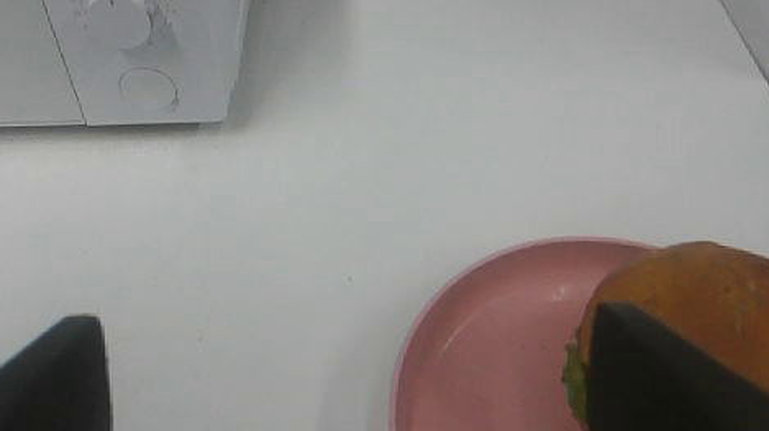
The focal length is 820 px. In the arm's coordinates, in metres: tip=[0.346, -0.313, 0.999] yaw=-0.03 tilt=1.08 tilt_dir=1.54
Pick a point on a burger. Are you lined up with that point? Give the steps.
Burger: at (737, 322)
Going straight down, the gripper lands: below the picture
Gap right in the picture ~ 0.146 m
Gap up in the picture ~ 0.091 m
Picture right, in the arm's axes = (cos(yaw), sin(yaw)) = (cos(-0.03), sin(-0.03)) = (1.000, -0.030)
Picture up, in the arm's axes = (-sin(yaw), cos(yaw)) = (0.030, 1.000)
Move = gap right * picture right + gap up * picture up = 0.146 * (1.000, -0.030) + 0.091 * (0.030, 1.000) = (0.149, 0.087) m
New position = tip + move = (0.346, -0.313) + (0.149, 0.087) = (0.495, -0.226) m
Distance to move = sqrt(0.149**2 + 0.087**2) = 0.173 m
Lined up (within 0.02 m)? 0.173 >= 0.02, so no
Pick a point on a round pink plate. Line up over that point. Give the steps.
Round pink plate: at (489, 428)
Going straight down, the gripper lands: below the picture
Gap right in the picture ~ 0.078 m
Gap up in the picture ~ 0.097 m
Picture right, in the arm's axes = (cos(yaw), sin(yaw)) = (cos(-0.03), sin(-0.03)) = (1.000, -0.030)
Picture up, in the arm's axes = (-sin(yaw), cos(yaw)) = (0.030, 1.000)
Move = gap right * picture right + gap up * picture up = 0.078 * (1.000, -0.030) + 0.097 * (0.030, 1.000) = (0.081, 0.095) m
New position = tip + move = (0.346, -0.313) + (0.081, 0.095) = (0.427, -0.218) m
Distance to move = sqrt(0.081**2 + 0.095**2) = 0.125 m
Lined up before moving (within 0.02 m)? 0.125 >= 0.02, so no
